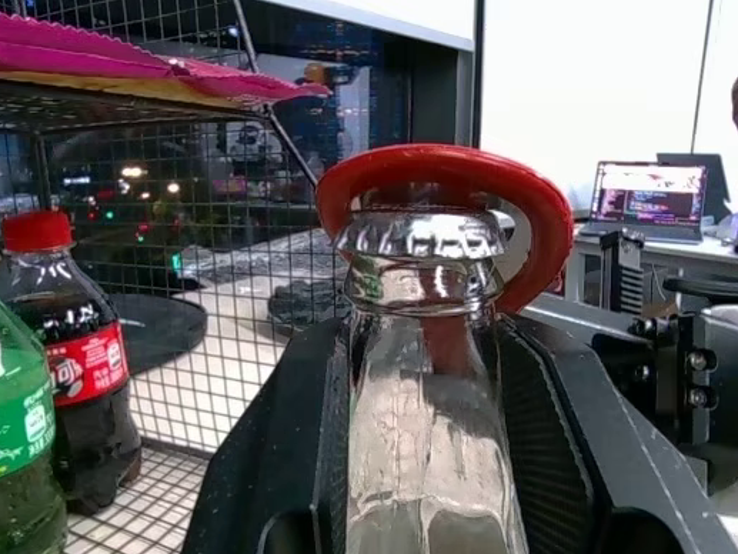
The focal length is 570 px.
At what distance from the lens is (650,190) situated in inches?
61.74

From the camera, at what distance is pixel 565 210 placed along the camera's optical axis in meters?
0.09

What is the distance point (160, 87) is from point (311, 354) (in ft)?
0.51

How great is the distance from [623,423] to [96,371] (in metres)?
0.27

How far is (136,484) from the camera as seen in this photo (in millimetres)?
321

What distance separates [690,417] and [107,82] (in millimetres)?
195

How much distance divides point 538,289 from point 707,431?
78 mm

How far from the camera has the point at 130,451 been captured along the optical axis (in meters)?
0.31

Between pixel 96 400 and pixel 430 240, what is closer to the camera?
pixel 430 240

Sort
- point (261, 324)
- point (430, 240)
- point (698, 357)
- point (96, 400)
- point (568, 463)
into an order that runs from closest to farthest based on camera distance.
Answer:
point (568, 463) → point (430, 240) → point (698, 357) → point (96, 400) → point (261, 324)

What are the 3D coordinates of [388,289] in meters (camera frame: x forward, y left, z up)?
(0.088, -0.003, -0.002)

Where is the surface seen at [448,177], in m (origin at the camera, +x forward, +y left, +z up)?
(0.088, -0.012, 0.015)

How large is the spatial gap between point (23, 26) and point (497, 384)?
0.468 feet

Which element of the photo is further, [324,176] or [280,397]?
[324,176]

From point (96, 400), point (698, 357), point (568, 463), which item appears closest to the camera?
point (568, 463)

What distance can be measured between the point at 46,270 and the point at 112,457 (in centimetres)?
10.4

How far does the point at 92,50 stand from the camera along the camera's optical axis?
0.16 m

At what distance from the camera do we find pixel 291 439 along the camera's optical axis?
0.06m

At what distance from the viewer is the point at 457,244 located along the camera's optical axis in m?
0.08

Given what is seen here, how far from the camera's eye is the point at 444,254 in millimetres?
84

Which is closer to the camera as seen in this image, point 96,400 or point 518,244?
point 518,244

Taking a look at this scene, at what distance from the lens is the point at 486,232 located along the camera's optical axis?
0.09 metres

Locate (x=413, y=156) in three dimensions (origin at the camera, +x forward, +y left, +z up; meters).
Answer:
(0.086, -0.007, 0.018)
